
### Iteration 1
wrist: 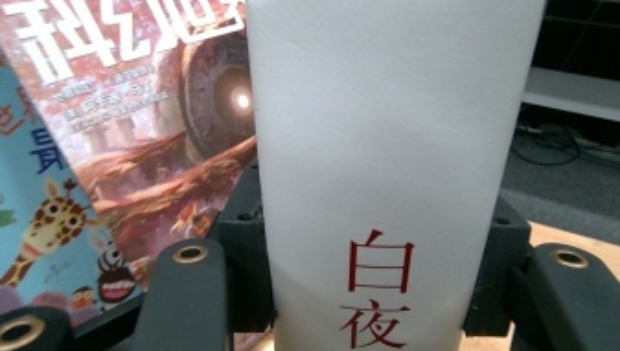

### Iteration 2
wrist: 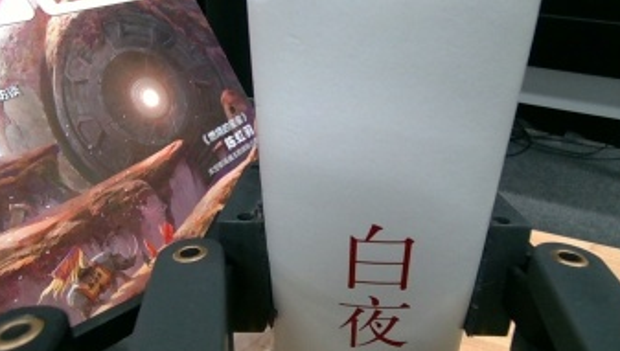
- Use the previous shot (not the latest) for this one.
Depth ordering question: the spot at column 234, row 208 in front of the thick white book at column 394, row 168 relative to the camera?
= No.
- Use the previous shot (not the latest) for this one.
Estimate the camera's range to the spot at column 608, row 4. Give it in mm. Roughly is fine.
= 1423
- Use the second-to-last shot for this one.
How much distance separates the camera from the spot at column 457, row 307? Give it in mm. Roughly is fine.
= 75
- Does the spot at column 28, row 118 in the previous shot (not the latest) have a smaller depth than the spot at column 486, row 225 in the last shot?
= No.
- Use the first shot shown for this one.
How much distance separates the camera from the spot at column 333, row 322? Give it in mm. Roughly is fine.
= 76
